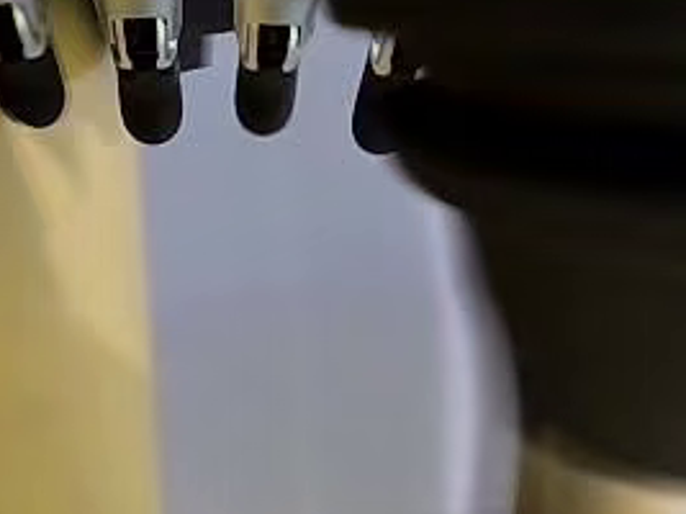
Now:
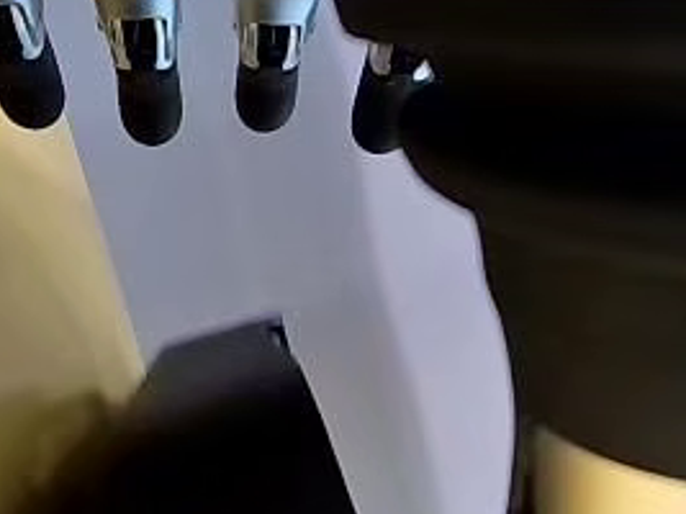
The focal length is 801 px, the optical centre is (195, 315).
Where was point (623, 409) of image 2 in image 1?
on the gripper
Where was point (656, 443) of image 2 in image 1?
on the gripper
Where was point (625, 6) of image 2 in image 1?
on the gripper
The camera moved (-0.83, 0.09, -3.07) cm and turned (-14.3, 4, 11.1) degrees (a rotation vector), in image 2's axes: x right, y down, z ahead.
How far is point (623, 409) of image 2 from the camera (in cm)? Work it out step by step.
Match in image 1: it moves with the camera, so can't triangulate
Estimated depth ~ 6.0 cm
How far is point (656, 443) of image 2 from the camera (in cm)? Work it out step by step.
Match in image 1: it moves with the camera, so can't triangulate
Estimated depth ~ 6.0 cm
